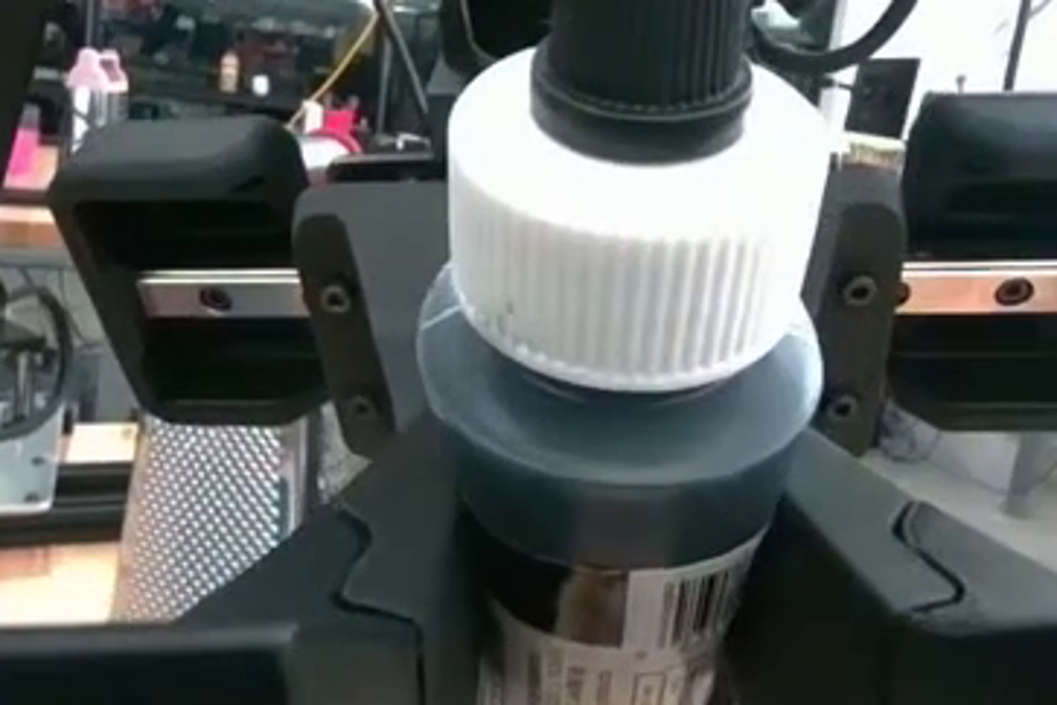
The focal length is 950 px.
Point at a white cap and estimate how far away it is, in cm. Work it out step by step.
Location: (630, 266)
Edges: (449, 213), (812, 240)
Apparent size = √((812 − 449)² + (240 − 213)²) = 364 px
Actual size ≈ 2.6 cm
Distance from the camera = focal length × actual size ÷ apparent size = 950 × 2.6 ÷ 364 = 6.8 cm
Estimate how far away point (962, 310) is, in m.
0.167
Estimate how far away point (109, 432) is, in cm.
67.8
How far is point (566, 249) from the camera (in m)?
0.064
